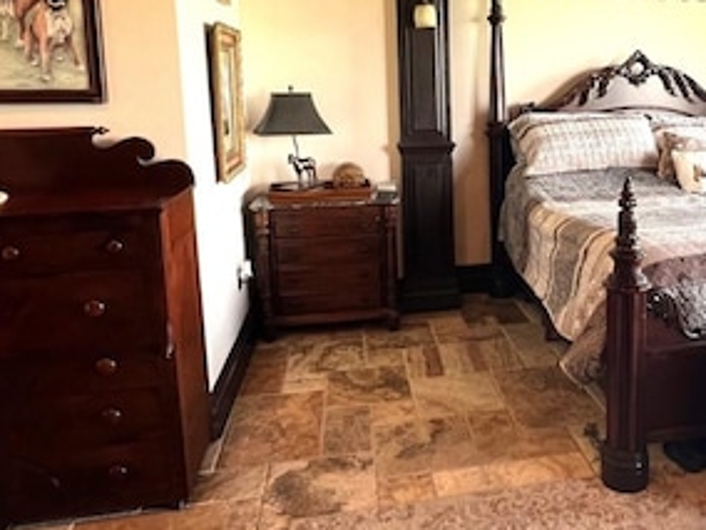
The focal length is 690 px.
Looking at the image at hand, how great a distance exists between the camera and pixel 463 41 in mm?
3882

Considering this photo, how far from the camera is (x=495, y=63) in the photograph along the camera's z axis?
3869 mm

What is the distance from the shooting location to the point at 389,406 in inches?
117

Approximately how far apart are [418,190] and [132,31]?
189 centimetres

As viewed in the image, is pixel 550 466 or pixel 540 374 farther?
pixel 540 374

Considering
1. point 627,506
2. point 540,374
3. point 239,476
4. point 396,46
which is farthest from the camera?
point 396,46

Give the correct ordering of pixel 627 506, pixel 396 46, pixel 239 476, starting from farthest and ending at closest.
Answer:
pixel 396 46, pixel 239 476, pixel 627 506

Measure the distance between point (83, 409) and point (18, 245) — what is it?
0.53 m

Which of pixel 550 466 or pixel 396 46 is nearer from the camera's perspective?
pixel 550 466

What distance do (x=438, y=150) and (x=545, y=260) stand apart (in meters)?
1.11

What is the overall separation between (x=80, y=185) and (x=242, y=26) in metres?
1.61

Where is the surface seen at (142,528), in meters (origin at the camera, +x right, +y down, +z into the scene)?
(-0.60, 0.78, 2.40)

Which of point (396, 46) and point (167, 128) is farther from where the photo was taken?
point (396, 46)

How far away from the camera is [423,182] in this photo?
3910 millimetres

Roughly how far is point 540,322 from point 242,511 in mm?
1928

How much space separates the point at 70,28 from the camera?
241 centimetres

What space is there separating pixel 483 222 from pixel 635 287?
207cm

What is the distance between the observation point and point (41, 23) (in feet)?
7.93

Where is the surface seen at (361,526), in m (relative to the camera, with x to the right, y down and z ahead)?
(0.05, 0.78, 2.26)

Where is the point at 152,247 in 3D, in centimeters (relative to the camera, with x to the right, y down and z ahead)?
(-57, -7, 221)

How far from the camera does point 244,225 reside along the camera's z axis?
3.80 meters

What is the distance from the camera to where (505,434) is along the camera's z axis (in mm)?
2682

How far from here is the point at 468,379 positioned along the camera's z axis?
124 inches
